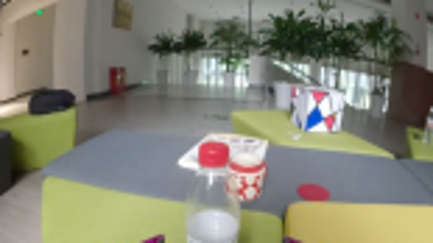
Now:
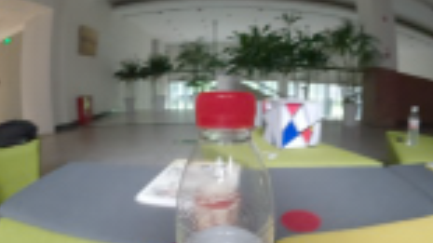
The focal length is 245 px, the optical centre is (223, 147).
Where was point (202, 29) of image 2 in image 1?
[238, 8]
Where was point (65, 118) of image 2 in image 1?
[97, 88]
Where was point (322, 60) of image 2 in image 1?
[354, 49]
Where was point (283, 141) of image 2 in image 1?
[308, 124]
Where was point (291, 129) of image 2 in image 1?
[316, 115]
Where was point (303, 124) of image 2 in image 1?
[327, 111]
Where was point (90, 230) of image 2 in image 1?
[137, 186]
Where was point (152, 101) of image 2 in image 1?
[184, 76]
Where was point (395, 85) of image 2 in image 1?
[422, 82]
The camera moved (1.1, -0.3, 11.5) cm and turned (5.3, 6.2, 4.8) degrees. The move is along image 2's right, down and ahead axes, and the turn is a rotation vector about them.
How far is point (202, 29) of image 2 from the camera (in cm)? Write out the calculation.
Match in image 1: (238, 8)
Lens distortion: too large to triangulate
Estimated depth ≈ 770.8 cm
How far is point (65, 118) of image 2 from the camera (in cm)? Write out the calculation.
Match in image 1: (97, 88)
Lens distortion: too large to triangulate
Estimated depth ≈ 417.0 cm
